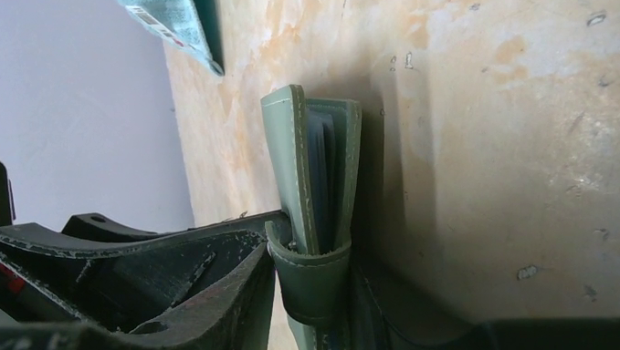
Please report the distance between the lens and the surface at (134, 323). Measure in cm.
Answer: 16.7
Am I right that the card holder near (305, 156) is closer to the camera than the surface at (599, 308), or not? Write 1 for yes and 0 for no.
Answer: 0
